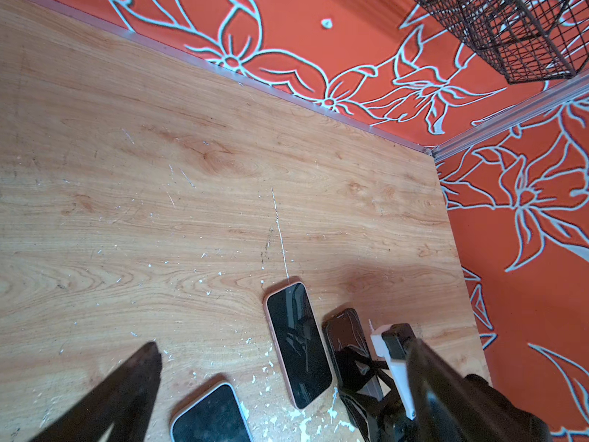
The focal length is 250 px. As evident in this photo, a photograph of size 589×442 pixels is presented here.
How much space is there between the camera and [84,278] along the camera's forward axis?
0.839ft

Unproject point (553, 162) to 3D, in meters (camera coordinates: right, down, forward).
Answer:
(0.611, -0.130, 0.618)

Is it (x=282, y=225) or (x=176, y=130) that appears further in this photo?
(x=282, y=225)

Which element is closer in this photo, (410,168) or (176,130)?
(176,130)

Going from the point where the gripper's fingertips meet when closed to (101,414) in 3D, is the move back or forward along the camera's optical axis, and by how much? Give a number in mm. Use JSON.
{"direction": "back", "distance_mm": 35}

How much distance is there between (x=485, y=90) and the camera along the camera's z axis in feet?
1.941

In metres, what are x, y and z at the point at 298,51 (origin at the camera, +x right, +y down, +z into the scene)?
(0.006, -0.287, 0.441)

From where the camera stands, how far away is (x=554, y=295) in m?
0.609

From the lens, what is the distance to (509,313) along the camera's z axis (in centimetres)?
67.5

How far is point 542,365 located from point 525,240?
0.270 meters

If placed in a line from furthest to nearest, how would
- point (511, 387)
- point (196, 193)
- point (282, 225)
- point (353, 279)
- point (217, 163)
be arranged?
point (511, 387)
point (353, 279)
point (282, 225)
point (217, 163)
point (196, 193)

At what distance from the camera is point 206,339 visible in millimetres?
308

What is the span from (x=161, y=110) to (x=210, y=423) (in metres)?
0.383

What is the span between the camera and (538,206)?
0.636 m

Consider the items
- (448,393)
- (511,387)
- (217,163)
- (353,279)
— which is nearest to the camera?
(448,393)

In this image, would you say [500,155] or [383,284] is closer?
[383,284]

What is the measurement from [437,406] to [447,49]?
0.583 metres

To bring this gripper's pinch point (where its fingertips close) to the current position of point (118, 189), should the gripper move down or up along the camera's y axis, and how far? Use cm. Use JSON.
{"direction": "up", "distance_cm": 8.4}

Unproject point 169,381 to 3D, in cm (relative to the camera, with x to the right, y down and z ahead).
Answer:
(-14.1, 16.8, 27.7)

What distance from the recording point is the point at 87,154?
28.3 cm

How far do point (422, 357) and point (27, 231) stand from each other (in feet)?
1.159

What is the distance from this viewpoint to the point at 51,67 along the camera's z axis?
11.14 inches

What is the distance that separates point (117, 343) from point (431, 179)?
2.584 feet

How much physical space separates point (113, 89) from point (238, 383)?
1.311ft

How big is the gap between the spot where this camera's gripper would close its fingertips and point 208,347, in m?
0.255

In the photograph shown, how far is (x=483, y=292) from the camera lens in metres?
0.721

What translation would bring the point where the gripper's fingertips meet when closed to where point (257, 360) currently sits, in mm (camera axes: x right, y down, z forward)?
(-44, 127, 242)
